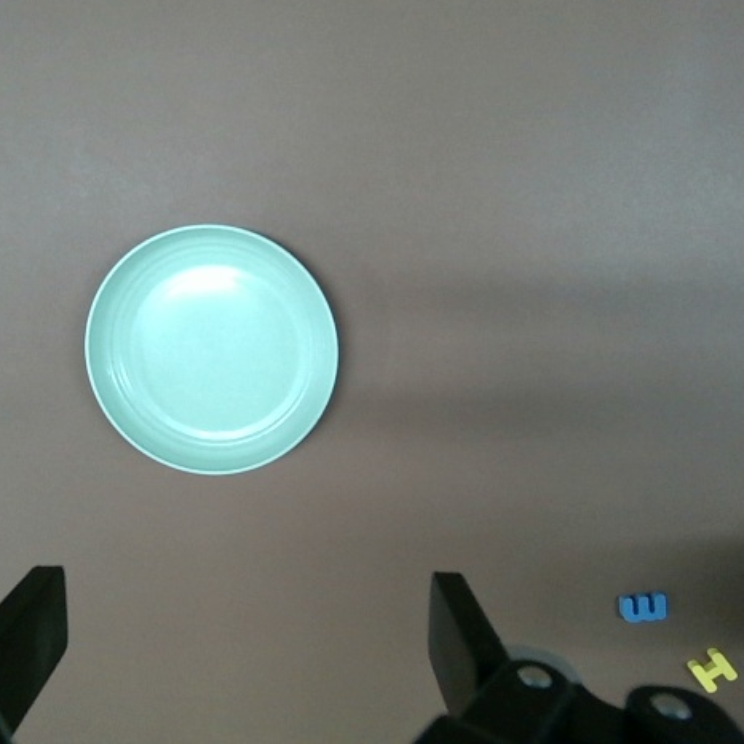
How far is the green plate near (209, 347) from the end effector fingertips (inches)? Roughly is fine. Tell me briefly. Approximately 14 inches.
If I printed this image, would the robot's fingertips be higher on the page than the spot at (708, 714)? Yes.
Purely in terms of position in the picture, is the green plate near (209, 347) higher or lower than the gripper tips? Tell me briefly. The green plate near (209, 347) is higher in the picture.
